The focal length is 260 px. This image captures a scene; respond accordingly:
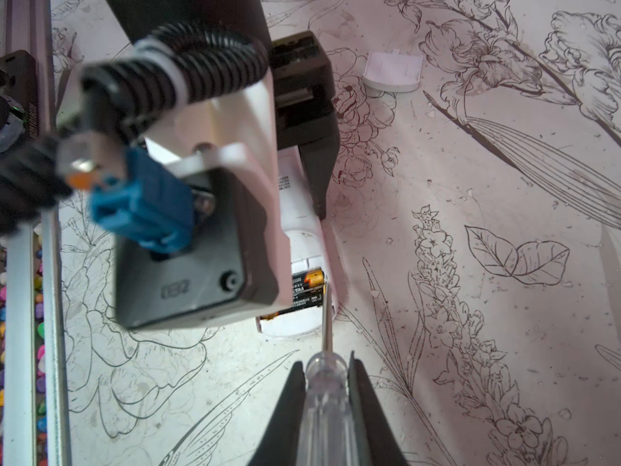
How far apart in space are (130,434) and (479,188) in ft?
0.93

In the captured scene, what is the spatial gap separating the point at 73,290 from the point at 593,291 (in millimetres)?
367

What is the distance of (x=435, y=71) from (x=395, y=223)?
0.14 meters

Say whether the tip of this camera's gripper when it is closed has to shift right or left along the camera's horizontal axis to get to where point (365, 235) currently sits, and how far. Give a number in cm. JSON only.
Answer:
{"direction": "right", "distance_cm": 3.7}

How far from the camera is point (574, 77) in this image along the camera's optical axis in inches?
7.98

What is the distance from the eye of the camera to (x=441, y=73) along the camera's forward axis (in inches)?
8.81

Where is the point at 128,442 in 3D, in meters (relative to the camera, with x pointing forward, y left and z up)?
(0.176, 0.114, -0.124)

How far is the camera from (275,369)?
17.4cm

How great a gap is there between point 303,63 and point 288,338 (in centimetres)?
14.7

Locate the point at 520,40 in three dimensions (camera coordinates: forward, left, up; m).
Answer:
(0.222, -0.190, 0.162)

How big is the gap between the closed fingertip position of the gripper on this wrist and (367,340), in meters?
0.08

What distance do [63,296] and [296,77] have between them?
23.7cm

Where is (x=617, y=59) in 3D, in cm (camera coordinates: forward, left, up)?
(20.2, -25.8, 13.6)

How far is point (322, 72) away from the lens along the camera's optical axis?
11.0 centimetres

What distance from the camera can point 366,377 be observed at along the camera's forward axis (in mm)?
79

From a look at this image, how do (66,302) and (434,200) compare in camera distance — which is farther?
(66,302)

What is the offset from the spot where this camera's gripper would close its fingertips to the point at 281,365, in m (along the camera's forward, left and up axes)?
(0.079, 0.023, -0.032)

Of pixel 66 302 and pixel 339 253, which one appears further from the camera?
pixel 66 302

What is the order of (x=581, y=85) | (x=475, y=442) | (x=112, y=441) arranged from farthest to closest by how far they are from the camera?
(x=581, y=85) → (x=112, y=441) → (x=475, y=442)

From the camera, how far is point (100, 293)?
0.690 ft

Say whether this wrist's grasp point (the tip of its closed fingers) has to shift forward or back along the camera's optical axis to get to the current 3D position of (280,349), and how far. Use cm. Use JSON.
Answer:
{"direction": "forward", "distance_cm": 8.2}

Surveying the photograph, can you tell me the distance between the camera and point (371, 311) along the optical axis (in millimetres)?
175

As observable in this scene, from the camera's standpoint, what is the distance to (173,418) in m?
0.18

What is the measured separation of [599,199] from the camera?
0.17m

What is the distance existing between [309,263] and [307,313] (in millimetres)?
30

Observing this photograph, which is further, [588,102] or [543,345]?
[588,102]

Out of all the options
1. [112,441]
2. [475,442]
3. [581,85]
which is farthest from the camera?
[581,85]
